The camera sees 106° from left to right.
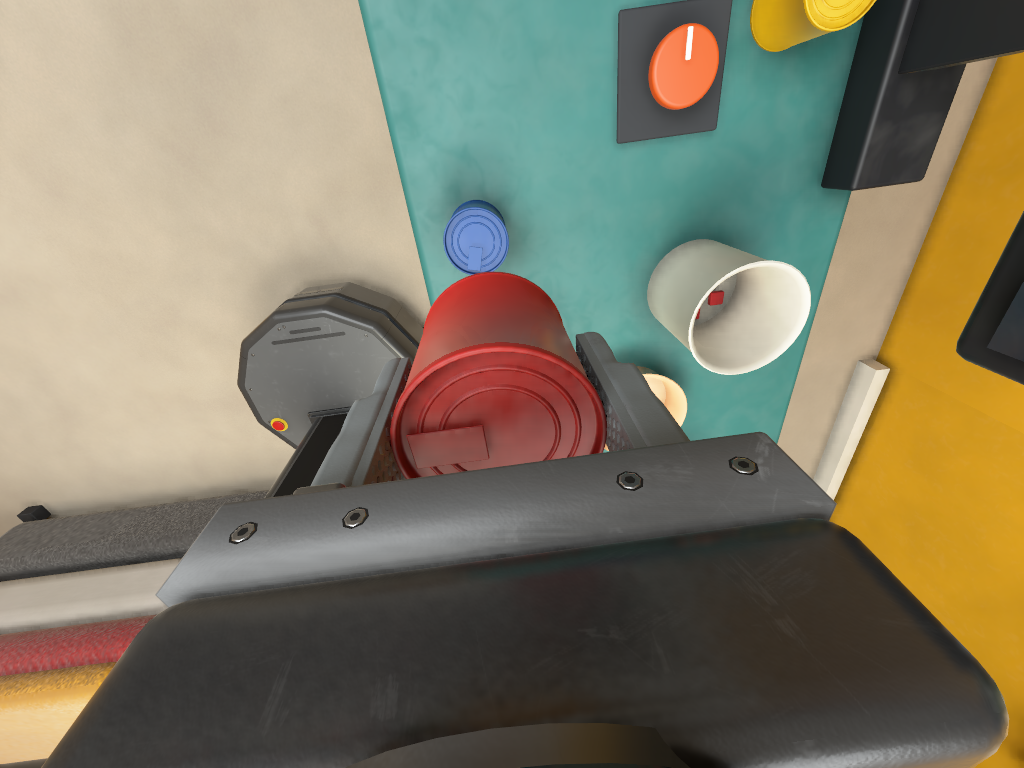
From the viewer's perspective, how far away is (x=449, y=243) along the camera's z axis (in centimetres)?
40.2

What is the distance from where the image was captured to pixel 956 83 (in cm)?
37.7

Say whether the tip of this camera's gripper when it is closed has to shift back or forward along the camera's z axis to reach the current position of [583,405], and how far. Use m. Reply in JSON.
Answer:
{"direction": "back", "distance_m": 0.043}

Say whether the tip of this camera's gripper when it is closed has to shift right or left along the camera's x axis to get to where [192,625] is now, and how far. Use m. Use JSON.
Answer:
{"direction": "left", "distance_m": 0.039}

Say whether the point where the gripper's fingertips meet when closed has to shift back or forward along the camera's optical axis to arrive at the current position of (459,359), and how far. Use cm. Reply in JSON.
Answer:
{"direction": "back", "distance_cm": 5.4}

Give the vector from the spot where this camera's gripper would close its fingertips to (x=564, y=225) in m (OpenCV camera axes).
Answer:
(0.070, -0.184, 0.306)

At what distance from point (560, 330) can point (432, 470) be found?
0.066 m

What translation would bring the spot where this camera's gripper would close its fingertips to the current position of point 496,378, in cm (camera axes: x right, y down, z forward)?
(0.2, 0.6, -5.0)

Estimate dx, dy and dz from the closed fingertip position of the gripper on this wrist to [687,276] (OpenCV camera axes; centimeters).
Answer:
(20.2, -11.2, 26.8)

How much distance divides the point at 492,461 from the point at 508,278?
0.080 metres

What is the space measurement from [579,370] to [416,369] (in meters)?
0.049

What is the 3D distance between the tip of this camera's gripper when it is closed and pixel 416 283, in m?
1.149

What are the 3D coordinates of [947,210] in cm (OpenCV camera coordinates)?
(132.4, -52.8, 117.9)

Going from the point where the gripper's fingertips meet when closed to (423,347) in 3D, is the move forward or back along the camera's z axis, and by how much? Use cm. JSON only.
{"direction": "back", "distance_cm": 3.1}

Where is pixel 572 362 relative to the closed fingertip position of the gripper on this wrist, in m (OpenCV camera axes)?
(0.025, 0.001, -0.047)

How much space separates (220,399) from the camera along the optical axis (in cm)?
139.8

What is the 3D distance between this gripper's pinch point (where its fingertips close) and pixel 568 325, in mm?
388

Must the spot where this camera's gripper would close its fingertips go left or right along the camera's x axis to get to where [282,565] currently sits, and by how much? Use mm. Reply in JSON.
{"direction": "left", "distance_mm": 31}

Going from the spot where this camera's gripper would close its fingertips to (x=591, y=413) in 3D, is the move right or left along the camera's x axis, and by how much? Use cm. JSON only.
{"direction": "right", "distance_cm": 3.2}

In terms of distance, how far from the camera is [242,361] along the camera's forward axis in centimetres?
105.2
